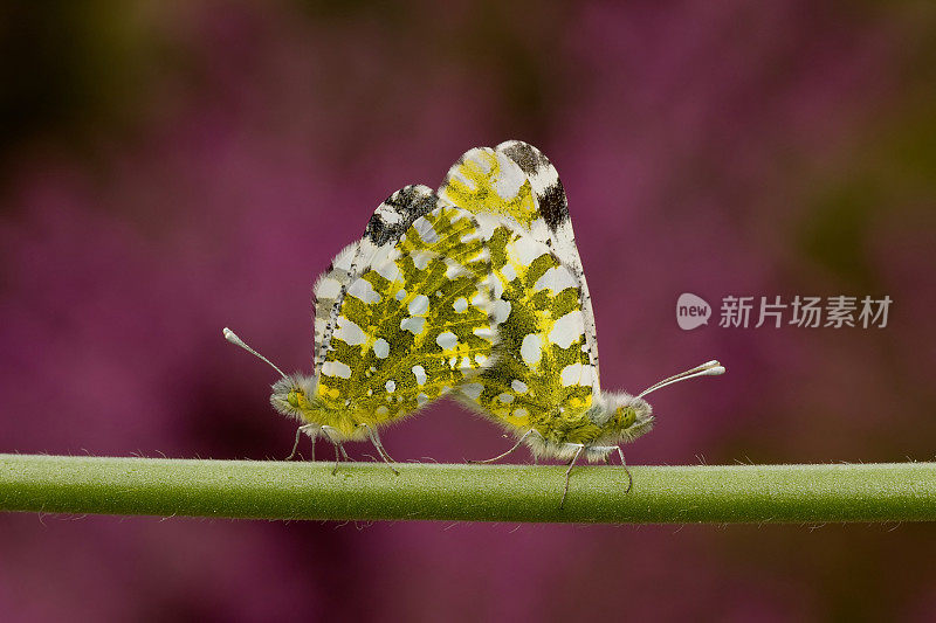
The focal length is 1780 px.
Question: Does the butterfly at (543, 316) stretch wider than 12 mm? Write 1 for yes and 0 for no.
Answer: 1

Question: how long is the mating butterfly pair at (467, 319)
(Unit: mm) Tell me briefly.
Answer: About 44 mm.

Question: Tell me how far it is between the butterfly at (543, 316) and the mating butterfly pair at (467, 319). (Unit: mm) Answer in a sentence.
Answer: My estimate is 9 mm.

